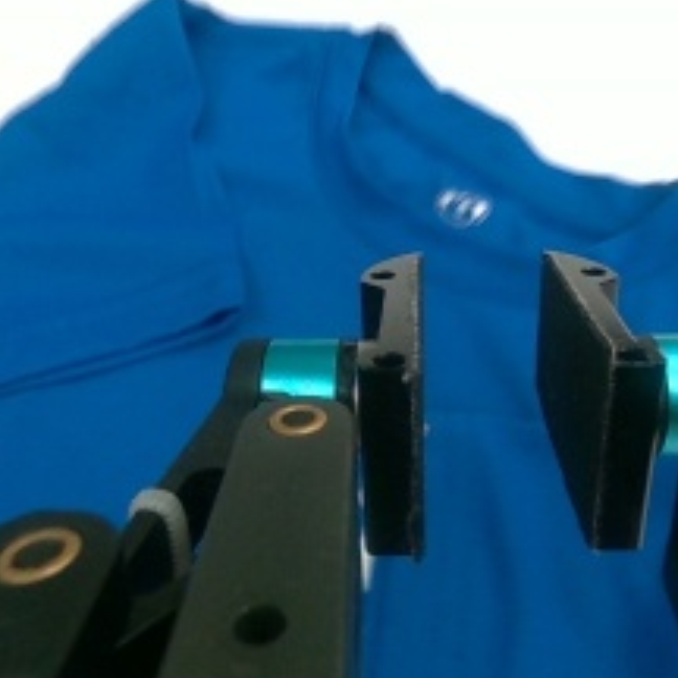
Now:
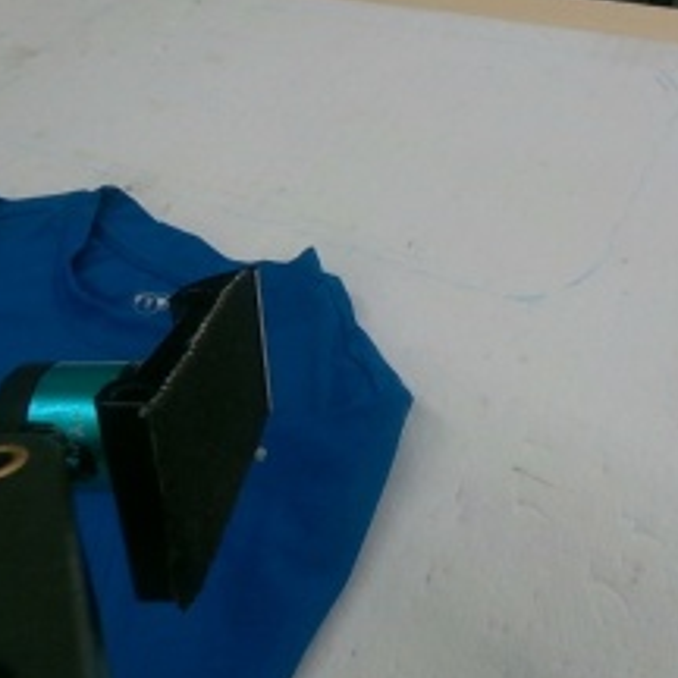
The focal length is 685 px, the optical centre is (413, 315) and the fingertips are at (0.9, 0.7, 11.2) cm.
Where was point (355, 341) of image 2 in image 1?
out of view
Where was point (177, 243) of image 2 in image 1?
[477, 125]
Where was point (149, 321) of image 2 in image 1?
[463, 235]
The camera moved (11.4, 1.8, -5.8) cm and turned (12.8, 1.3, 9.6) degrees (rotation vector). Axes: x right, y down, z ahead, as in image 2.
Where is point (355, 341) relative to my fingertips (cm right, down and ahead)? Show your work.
Same point in image 1: out of view, so can't triangulate
Estimated depth: about 24.5 cm
Right of the camera = (x - centre x) * depth / focal length = (355 - 413) * 24.5 / 685 = -2.1 cm
Down from the camera = (y - centre y) * depth / focal length = (341 - 315) * 24.5 / 685 = 0.9 cm
Offset = (right, down, depth) - fingertips = (-2.1, 0.9, 24.5) - (0.9, 0.7, 11.2) = (-3.0, 0.2, 13.3) cm
Would closing now pinch that exact spot? no
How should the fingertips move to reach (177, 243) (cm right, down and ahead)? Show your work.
Same point in image 1: (477, 125)
Lens distortion: small
With the camera's turn undone = (477, 125) rotated by (-12.8, -1.3, -9.6) degrees = (441, 276)
Parallax in x = 441 - 177 = 264 px
Pixels from centre = 441 - 413 = 28 px
Depth = (focal length * move right - pixels from centre * move ahead) / parallax = (685 * 11.4 - 28 * (-5.8)) / 264 = (7809 - (-162.4)) / 264 = 7971.4 / 264 = 30.2 cm
Right of the camera = (x - centre x) * depth / focal length = (177 - 413) * 30.2 / 685 = -10.4 cm
Down from the camera = (y - centre y) * depth / focal length = (243 - 315) * 30.2 / 685 = -3.2 cm
Offset = (right, down, depth) - fingertips = (-10.4, -3.2, 30.2) - (0.9, 0.7, 11.2) = (-11.3, -3.9, 19.0) cm
Would closing now pinch that exact spot? no
